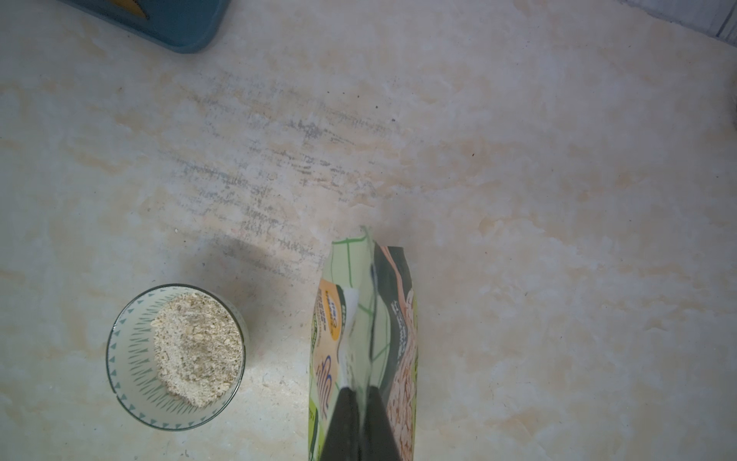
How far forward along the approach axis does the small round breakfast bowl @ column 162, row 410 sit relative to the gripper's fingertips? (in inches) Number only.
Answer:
3.0
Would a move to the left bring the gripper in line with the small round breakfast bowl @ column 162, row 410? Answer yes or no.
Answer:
yes
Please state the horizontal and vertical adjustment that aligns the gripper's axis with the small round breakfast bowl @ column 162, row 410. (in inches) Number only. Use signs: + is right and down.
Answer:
-7.0, 5.3
